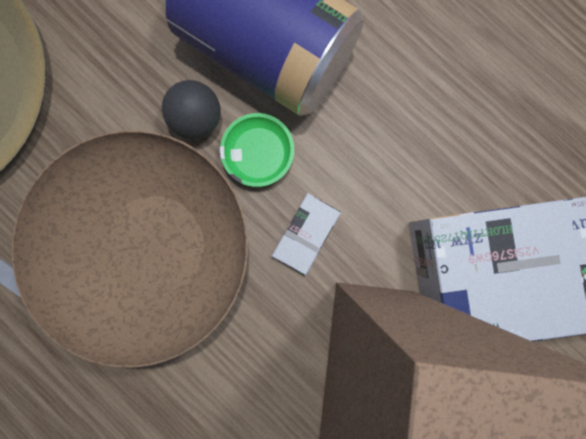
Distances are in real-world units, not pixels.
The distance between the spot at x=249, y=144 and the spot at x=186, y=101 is 55 mm.
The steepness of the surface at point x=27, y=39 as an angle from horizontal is 24 deg.
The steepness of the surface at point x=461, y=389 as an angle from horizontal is 0 deg.
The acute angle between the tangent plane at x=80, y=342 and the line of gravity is 23 deg.
